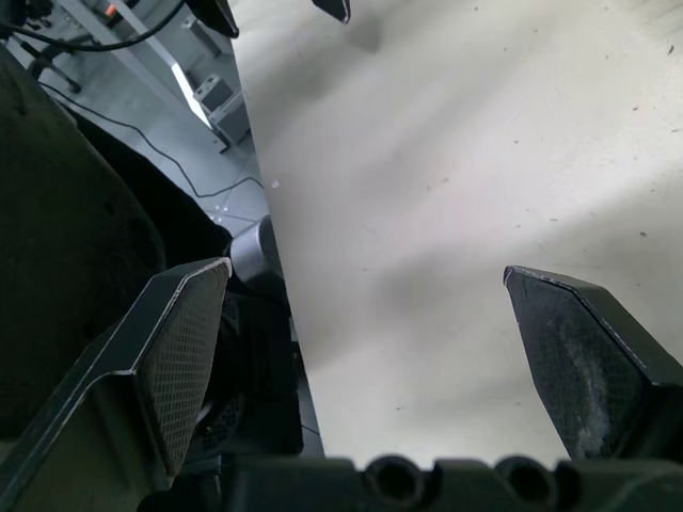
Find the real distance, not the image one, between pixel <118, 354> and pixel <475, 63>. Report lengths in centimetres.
20.2 centimetres
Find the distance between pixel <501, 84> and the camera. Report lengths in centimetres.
18.8 centimetres
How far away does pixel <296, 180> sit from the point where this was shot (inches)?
9.2 inches
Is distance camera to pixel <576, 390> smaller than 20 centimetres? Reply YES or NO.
YES
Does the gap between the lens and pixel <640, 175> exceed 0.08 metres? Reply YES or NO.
YES
